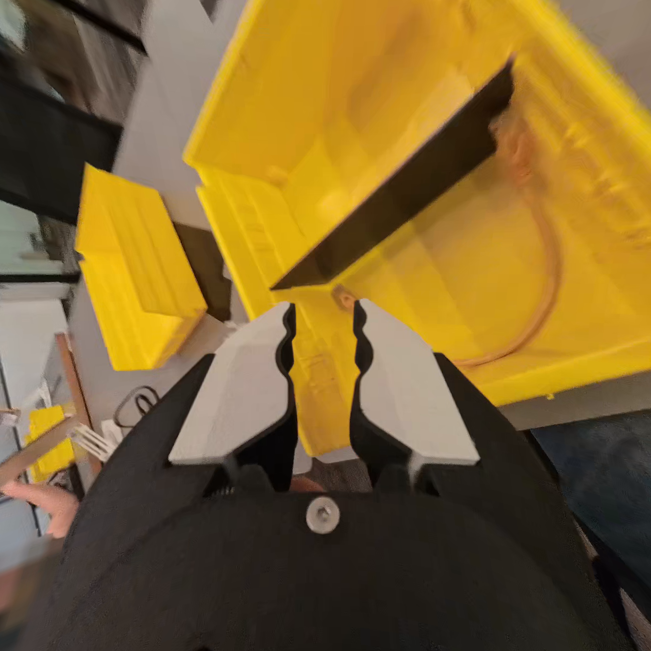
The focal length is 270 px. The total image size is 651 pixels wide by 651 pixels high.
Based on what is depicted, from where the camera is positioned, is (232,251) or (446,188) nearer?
(446,188)

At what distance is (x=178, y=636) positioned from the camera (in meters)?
0.04

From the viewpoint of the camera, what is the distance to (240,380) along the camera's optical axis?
82 millimetres

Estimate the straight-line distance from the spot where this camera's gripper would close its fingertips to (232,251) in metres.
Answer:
0.13

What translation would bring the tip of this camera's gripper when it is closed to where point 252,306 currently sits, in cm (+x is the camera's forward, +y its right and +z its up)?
(7.6, -5.9, 0.5)

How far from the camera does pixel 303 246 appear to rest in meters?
0.30

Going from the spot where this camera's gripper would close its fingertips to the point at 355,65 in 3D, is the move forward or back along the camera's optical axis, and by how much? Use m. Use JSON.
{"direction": "forward", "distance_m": 0.087}

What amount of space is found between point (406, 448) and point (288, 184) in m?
0.31

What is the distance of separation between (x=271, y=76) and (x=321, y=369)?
239 mm

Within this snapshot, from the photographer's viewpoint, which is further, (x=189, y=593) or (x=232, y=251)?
(x=232, y=251)

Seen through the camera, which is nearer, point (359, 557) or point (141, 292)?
point (359, 557)

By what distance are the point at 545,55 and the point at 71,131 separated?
112.4 centimetres

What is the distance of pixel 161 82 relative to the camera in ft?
1.49

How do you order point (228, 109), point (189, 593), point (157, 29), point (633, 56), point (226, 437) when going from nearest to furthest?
1. point (189, 593)
2. point (226, 437)
3. point (633, 56)
4. point (228, 109)
5. point (157, 29)

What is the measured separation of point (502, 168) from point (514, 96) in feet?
0.18

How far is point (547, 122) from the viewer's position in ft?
0.42

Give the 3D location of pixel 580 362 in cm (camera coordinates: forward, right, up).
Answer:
(13.7, 12.8, -1.9)

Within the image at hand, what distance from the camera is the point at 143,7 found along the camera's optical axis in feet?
5.76

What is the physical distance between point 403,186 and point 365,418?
0.16 metres

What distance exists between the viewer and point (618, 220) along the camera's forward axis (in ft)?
0.39

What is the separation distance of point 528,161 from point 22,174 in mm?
1314

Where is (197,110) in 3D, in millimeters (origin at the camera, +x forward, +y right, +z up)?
(405, -190, 319)

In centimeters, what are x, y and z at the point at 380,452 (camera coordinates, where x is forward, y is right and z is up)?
(6.8, 1.4, -3.2)

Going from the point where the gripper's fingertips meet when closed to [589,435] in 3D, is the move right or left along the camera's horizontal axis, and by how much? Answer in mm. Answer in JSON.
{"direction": "right", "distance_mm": 191}

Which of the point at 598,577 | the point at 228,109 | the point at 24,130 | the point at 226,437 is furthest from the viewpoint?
the point at 24,130

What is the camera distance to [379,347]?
95 mm

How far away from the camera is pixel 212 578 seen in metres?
0.04
